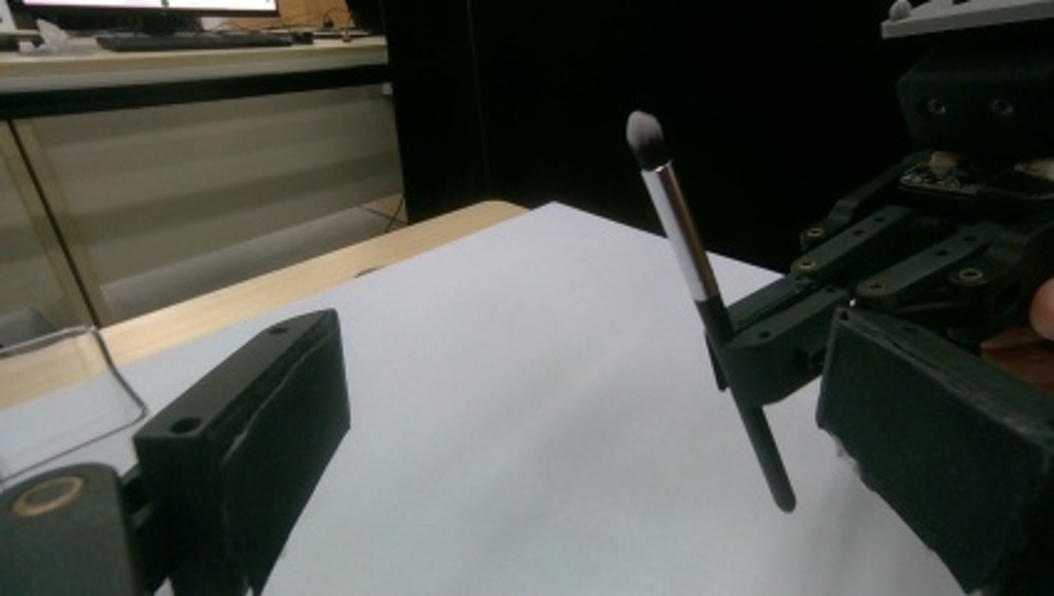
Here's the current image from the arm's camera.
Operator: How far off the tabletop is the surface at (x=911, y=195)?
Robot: ~7.0 in.
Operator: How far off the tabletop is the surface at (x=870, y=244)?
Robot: ~6.5 in.
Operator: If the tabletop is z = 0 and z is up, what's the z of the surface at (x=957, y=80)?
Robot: ~8.5 in.
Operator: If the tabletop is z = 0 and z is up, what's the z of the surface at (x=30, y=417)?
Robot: ~2.8 in.
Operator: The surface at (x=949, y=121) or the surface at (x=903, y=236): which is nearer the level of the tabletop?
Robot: The surface at (x=903, y=236).
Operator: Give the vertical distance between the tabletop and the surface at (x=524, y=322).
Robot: ~0.0 in.
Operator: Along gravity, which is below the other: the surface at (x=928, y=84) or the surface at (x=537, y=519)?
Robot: The surface at (x=537, y=519).
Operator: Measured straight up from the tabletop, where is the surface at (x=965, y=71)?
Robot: ~8.6 in.
